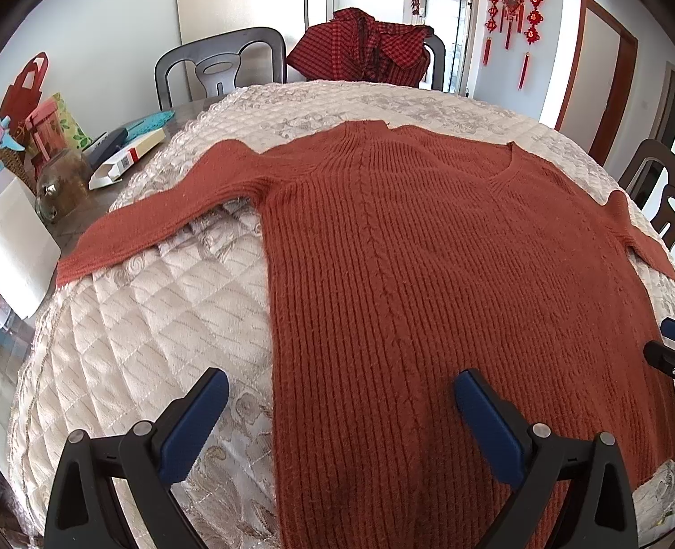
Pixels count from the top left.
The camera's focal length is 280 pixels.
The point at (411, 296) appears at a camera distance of 0.126 meters.
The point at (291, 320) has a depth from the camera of 0.120 meters.
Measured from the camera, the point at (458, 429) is 0.087 meters away.
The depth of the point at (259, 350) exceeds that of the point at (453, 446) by 0.035 meters.
